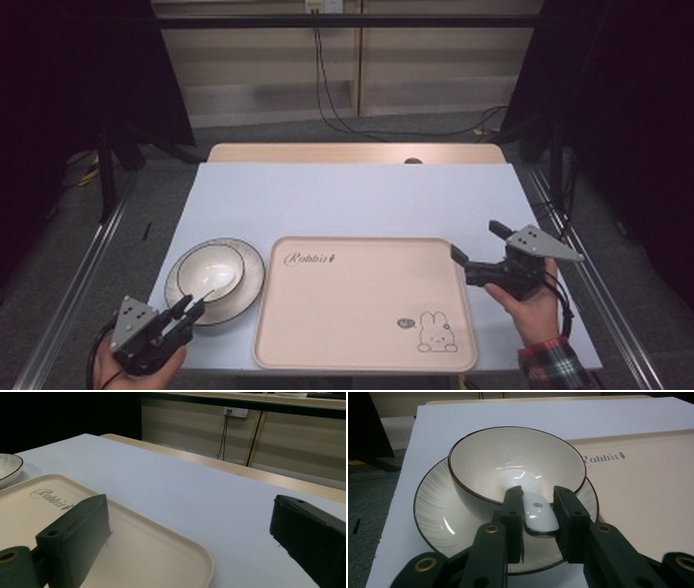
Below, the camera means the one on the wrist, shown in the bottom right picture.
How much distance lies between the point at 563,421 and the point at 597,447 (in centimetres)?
11.8

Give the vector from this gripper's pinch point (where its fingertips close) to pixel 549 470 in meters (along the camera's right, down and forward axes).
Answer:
(0.021, -0.028, 0.078)

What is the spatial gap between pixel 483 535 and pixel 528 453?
14.4 cm

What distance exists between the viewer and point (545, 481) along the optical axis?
7.53 inches

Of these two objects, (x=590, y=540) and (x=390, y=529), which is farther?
(x=390, y=529)

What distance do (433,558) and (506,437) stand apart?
15.5 cm

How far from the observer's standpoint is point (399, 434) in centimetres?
145.7

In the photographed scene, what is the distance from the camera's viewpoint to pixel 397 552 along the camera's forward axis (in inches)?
6.47

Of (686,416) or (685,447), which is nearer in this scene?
(685,447)

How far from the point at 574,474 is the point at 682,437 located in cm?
37.2

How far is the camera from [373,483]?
112.1cm

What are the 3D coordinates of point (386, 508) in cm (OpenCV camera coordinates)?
(-76.4, 10.4, 99.8)

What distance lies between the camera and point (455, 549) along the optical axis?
0.16m

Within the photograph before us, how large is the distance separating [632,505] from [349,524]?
49.07 inches

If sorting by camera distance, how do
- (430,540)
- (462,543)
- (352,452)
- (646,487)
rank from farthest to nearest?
(352,452), (646,487), (462,543), (430,540)

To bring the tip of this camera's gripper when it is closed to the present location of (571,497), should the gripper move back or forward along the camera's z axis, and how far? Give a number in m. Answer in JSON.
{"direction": "back", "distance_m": 0.023}

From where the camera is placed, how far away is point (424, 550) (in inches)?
6.61

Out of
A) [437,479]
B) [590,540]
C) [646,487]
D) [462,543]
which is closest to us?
[590,540]

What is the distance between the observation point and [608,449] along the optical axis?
0.32m

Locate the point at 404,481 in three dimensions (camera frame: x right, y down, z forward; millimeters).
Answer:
(-154, -11, 233)

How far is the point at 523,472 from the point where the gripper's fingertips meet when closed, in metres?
0.09

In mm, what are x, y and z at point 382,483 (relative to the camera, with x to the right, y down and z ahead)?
(-889, -40, 1127)

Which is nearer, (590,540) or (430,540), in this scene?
(590,540)

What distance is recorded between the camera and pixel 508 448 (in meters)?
0.20

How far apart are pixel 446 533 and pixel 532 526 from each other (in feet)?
0.36

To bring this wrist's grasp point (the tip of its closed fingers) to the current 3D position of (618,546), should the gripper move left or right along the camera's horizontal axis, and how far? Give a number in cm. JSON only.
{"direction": "right", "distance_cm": 2.4}

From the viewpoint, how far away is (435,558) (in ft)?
0.20
